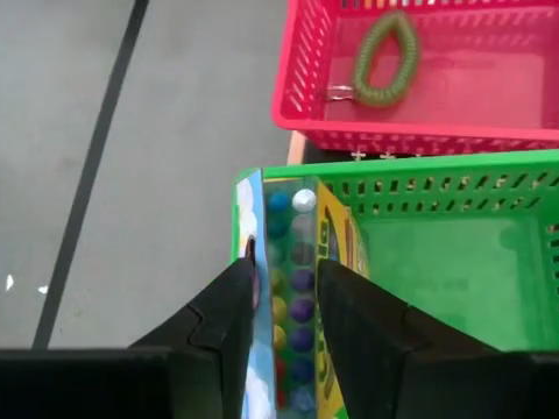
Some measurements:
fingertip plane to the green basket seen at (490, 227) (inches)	3.0
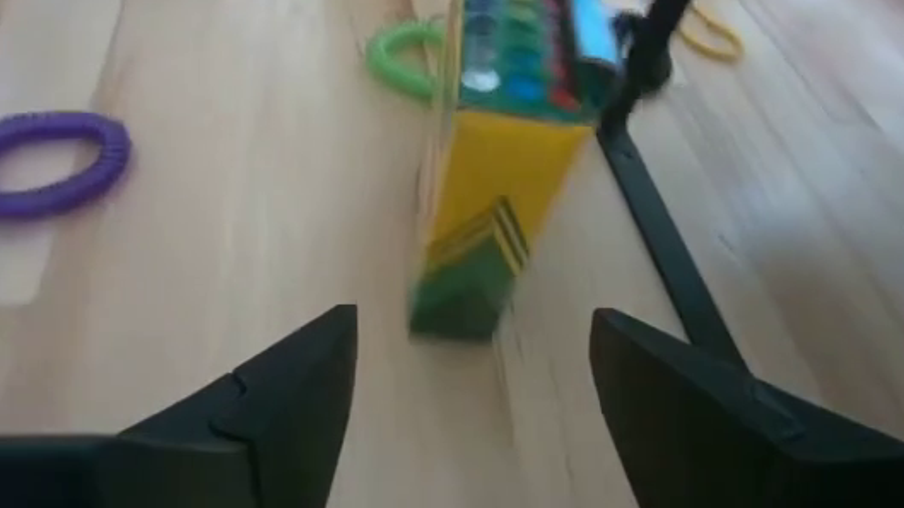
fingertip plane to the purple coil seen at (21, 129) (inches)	3.9
